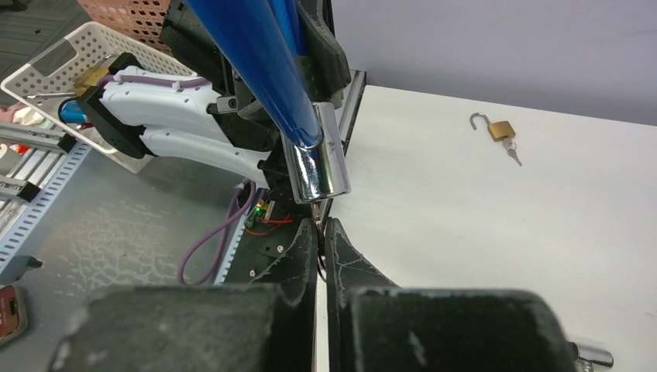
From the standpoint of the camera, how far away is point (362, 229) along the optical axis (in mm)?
517

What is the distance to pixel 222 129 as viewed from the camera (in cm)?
35.8

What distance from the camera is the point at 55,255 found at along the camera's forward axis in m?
0.52

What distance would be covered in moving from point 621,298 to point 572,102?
0.36 meters

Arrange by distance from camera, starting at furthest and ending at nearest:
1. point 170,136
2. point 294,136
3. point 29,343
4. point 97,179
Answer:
point 97,179 > point 29,343 > point 170,136 > point 294,136

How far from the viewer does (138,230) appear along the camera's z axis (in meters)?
0.54

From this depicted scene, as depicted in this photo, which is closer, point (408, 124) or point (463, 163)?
point (463, 163)

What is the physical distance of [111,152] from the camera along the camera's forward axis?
0.51 meters

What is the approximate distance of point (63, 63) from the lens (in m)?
0.65

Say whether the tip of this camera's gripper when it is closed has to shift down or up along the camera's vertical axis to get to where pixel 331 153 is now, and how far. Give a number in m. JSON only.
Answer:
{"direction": "up", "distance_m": 0.030}

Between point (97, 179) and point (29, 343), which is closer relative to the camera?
point (29, 343)

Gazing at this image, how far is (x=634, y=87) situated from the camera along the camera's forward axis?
562 mm

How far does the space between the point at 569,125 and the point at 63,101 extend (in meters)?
0.93

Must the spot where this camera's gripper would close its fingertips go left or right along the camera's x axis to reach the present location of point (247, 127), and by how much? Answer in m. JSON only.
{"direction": "left", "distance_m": 0.078}

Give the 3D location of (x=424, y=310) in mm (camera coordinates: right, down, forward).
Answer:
(10, 12, 33)

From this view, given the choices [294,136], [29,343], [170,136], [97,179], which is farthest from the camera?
[97,179]

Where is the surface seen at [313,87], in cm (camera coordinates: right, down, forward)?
(-0.5, -4.0, 13.6)

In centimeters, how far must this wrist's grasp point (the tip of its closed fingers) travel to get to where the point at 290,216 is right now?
37.4

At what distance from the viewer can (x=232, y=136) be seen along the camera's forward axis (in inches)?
14.27

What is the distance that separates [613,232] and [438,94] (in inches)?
13.91

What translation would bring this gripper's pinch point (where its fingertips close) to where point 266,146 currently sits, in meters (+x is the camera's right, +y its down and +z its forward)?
(-0.061, -0.059, 0.199)

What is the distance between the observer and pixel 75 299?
1.600 feet

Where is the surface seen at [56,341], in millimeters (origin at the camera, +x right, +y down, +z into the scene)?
(-375, 214, 461)

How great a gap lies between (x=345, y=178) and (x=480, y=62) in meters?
0.58

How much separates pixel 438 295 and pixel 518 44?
2.128 feet

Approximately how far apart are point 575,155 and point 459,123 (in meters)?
0.19
